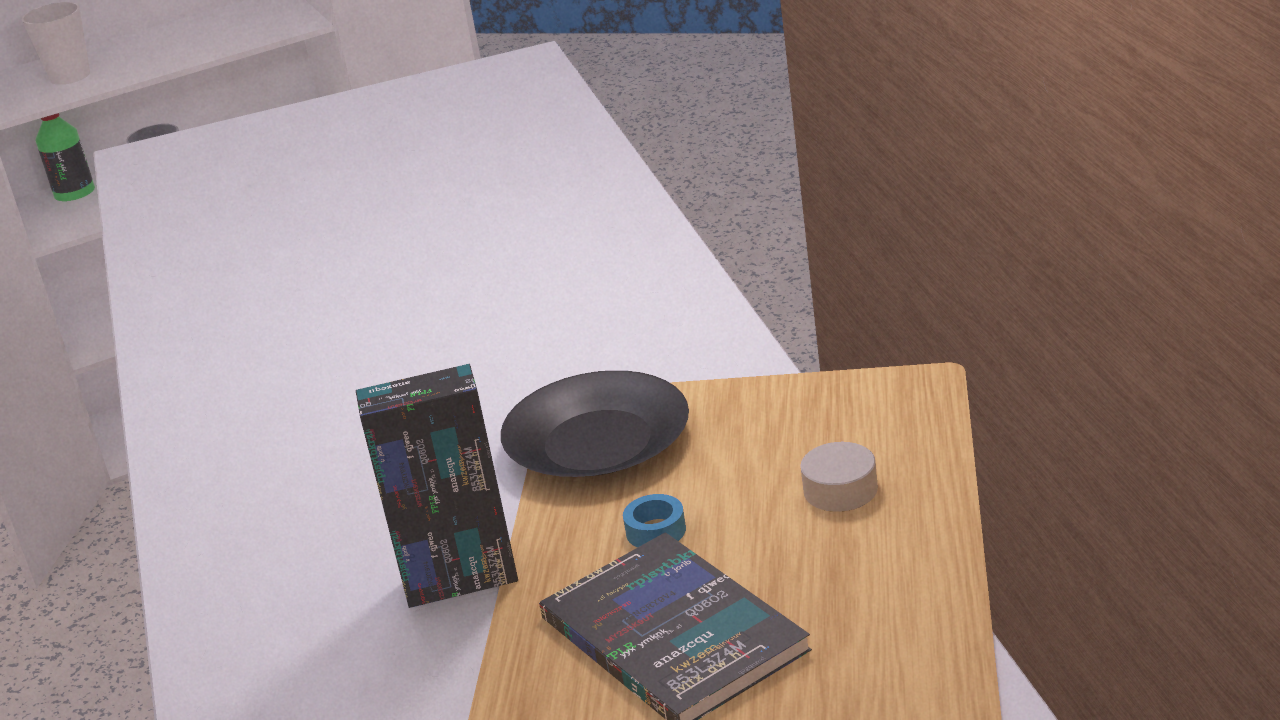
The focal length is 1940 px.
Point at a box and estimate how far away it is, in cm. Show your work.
Pixel: (437, 484)
Opposite edges: (381, 499), (494, 471)
Apparent size = sqrt((494 - 381)**2 + (499 - 471)**2) = 116 px
Actual size ~ 8.7 cm
Depth = focal length * actual size / apparent size = 1940 * 8.7 / 116 = 145.5 cm
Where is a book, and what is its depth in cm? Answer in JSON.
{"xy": [674, 629], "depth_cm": 140.4}
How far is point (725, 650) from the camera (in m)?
1.376
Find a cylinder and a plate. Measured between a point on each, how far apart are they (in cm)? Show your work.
Cylinder: pixel (839, 476), depth ~ 151.6 cm
Plate: pixel (594, 423), depth ~ 167.4 cm
Difference across the image ~ 19.9 cm
Depth difference = 167.4 - 151.6 = 15.8 cm
Total distance = sqrt(difference across the image**2 + depth difference**2) = sqrt(19.9**2 + 15.8**2) = 25.4 cm
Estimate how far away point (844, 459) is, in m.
1.535
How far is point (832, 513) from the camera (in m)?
1.522
